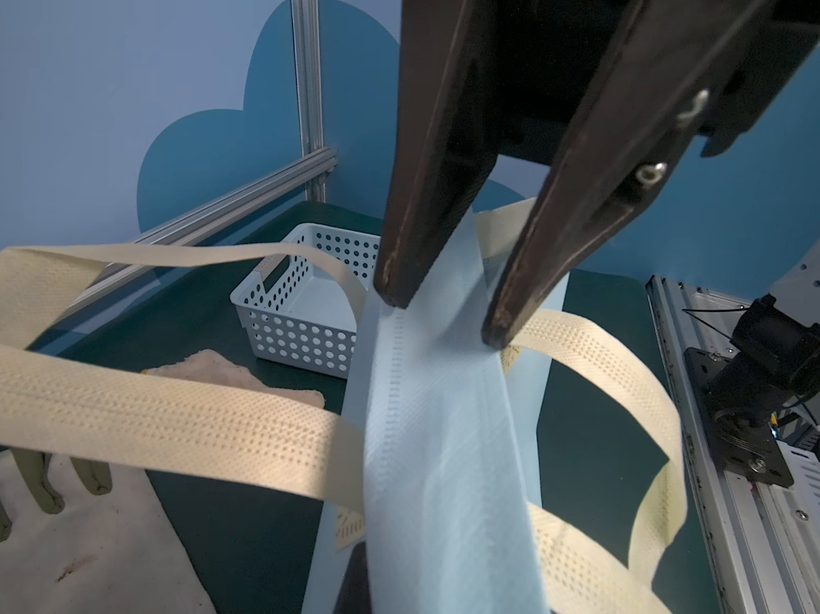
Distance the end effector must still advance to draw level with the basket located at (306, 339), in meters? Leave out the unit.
0.291
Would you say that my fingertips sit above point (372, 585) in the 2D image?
yes
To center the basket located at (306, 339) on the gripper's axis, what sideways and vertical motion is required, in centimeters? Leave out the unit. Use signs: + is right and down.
(-9.2, 8.4)
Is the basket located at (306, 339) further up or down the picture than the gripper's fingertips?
up
